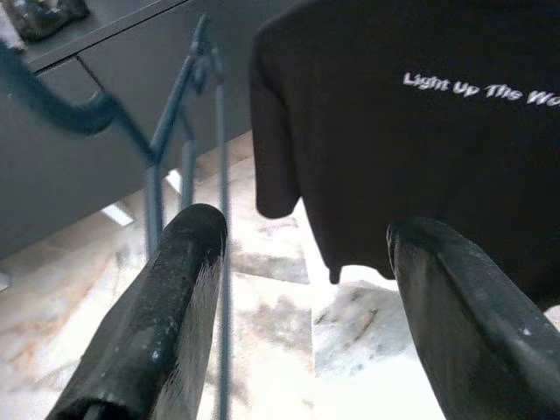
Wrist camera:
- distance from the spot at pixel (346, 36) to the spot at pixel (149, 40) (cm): 45.9
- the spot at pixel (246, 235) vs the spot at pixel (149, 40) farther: spot at pixel (246, 235)
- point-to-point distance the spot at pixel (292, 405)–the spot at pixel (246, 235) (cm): 43.1
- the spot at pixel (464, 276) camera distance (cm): 6.5
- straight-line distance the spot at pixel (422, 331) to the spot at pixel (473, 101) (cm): 22.3
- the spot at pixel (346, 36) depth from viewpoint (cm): 23.3
